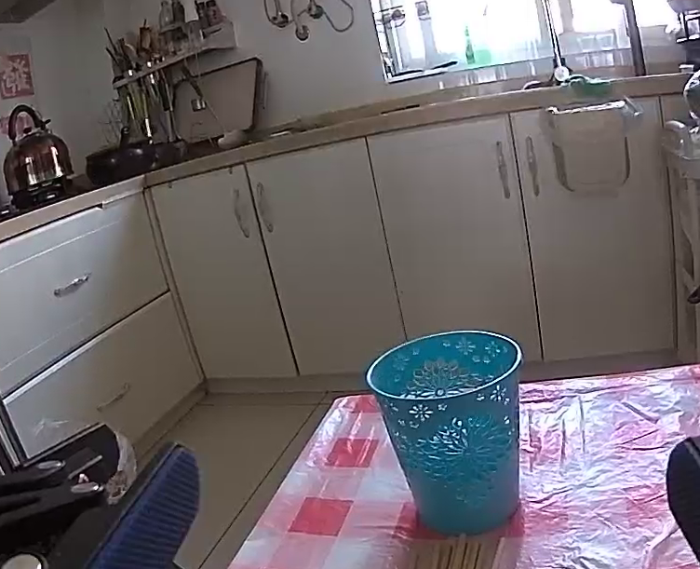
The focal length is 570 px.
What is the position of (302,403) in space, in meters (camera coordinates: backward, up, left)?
(-1.740, -0.365, 0.149)

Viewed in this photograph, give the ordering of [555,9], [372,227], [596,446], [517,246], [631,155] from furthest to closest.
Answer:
1. [555,9]
2. [372,227]
3. [517,246]
4. [631,155]
5. [596,446]

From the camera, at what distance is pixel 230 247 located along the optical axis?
168.7cm

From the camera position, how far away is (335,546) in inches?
20.03

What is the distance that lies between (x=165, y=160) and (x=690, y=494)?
2087mm

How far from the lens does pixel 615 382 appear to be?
648mm

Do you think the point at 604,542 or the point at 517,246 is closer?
the point at 604,542

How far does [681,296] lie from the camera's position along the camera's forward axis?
1234 mm

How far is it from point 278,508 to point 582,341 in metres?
1.095

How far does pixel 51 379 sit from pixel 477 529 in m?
1.210

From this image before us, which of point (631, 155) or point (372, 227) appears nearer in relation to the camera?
point (631, 155)

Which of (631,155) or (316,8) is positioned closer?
(631,155)

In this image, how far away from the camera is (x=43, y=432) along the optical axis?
3.770ft

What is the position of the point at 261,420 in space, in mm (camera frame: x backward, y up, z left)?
(-1689, -407, 275)

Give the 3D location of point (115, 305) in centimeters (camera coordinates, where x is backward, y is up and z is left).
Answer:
(-157.7, -6.0, 68.7)

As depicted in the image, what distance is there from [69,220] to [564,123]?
126.2cm

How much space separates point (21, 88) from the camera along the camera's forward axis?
180.7 centimetres

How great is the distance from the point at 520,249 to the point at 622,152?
1.216 ft

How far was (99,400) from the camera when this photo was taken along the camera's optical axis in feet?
4.785

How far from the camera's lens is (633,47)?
1.489 meters

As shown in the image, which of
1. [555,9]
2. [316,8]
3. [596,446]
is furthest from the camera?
[316,8]

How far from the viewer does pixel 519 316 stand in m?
1.458

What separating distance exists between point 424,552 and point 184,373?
58.46 inches
